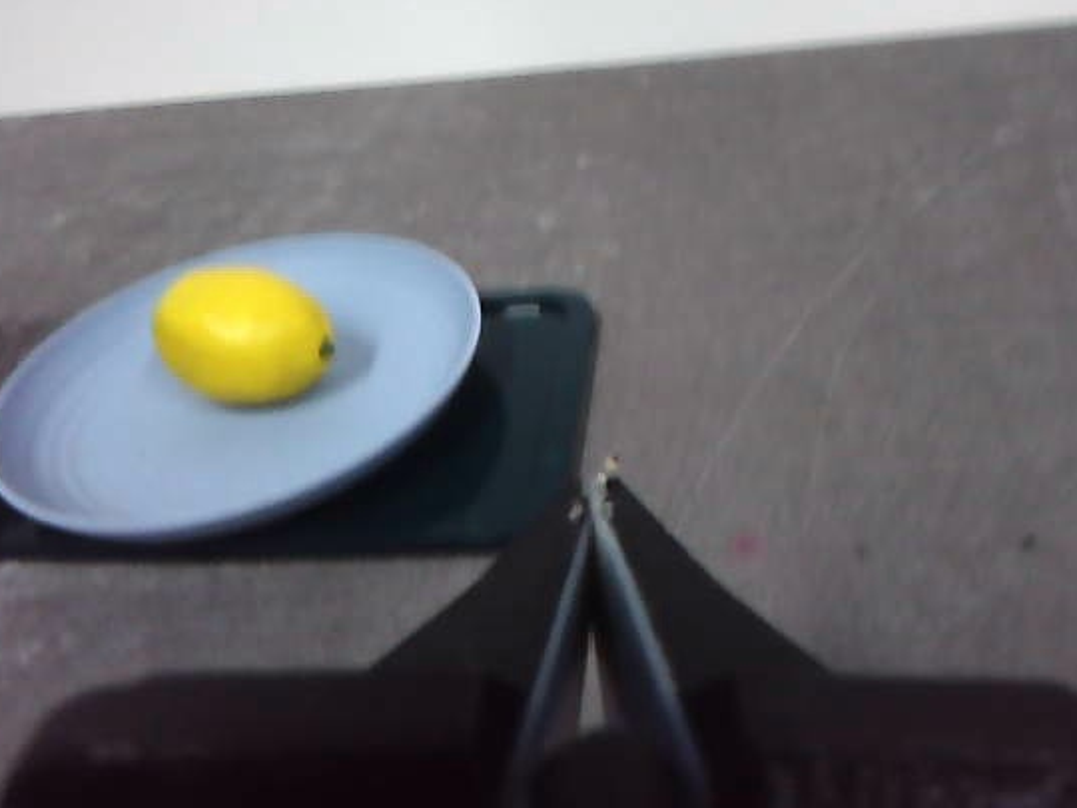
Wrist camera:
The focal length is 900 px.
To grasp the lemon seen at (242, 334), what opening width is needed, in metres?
0.068
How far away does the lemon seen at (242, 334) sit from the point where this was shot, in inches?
13.8
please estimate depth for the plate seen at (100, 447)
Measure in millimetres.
368
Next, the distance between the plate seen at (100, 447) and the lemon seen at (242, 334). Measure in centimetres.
8.1
